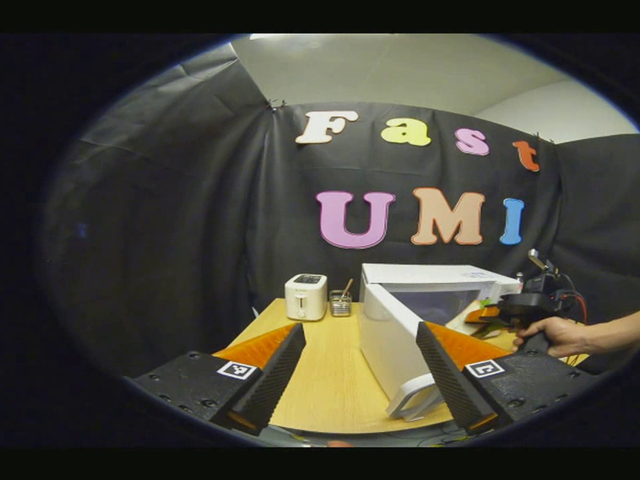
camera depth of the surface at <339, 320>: 70cm
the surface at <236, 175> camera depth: 81cm
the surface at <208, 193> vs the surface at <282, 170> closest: the surface at <208, 193>
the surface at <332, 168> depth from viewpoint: 83cm
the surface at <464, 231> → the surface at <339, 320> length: 65cm
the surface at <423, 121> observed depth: 74cm
